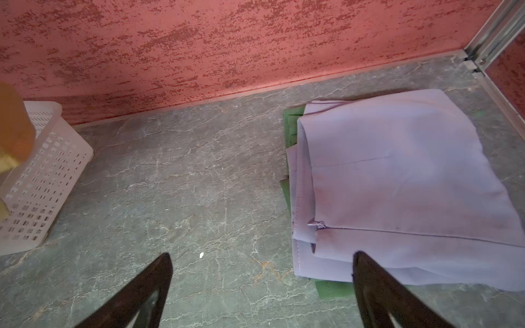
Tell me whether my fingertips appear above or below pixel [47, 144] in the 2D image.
below

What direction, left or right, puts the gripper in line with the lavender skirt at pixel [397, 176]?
right

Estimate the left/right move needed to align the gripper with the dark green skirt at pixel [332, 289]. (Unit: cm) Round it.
8 cm right

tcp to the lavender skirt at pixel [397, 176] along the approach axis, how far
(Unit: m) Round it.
0.12 m

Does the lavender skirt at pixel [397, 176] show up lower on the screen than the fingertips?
no

